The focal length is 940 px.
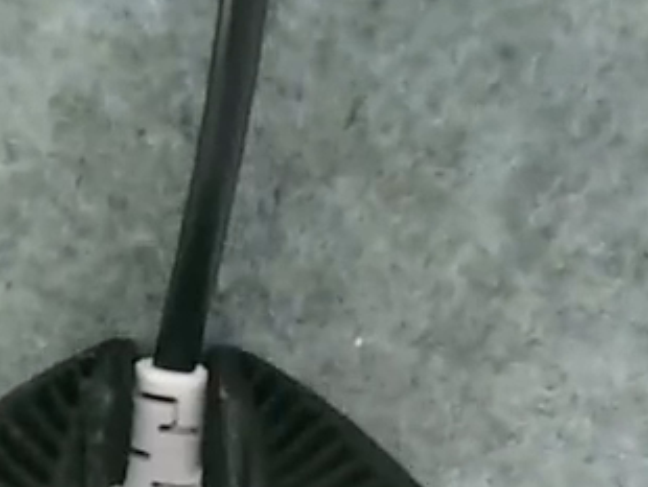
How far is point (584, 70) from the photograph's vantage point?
122mm

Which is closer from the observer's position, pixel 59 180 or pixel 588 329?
pixel 59 180

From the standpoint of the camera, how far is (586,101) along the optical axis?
0.123m

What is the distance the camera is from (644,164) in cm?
12.8

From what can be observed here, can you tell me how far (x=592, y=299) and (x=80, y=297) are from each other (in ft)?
0.223

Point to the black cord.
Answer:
[230, 30]

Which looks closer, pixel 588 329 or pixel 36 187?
pixel 36 187

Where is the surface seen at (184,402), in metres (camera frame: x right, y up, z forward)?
(-0.017, -0.020, 0.115)

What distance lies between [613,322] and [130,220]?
0.220ft

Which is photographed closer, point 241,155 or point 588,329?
point 241,155

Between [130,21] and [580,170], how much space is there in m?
0.061

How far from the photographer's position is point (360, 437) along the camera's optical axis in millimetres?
107

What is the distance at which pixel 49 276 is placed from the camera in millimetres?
113

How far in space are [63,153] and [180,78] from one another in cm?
1.7

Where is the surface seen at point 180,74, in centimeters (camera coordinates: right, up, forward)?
(-1.7, 2.0, 11.1)

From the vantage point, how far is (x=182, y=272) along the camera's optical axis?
11.4 cm

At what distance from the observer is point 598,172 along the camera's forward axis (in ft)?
0.416

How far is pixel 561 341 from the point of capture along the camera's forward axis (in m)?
0.132
